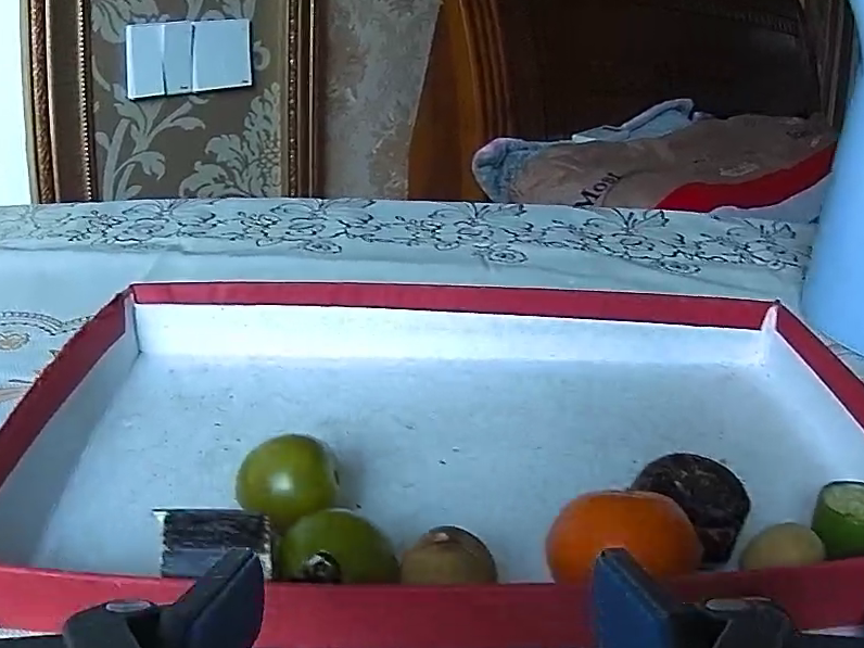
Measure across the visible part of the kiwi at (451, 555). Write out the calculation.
Actual size: about 2.5 cm
Endpoints: (403, 555), (492, 555)
Apparent size = 492 - 403 = 89 px
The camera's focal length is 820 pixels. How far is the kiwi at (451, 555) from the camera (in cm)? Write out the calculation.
Distance from the camera = focal length * actual size / apparent size = 820 * 2.5 / 89 = 23.0 cm
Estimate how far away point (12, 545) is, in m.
0.230
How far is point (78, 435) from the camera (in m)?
0.293
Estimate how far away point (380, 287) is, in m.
0.365
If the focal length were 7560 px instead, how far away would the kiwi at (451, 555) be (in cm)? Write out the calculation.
Distance from the camera = focal length * actual size / apparent size = 7560 * 2.5 / 89 = 212.4 cm
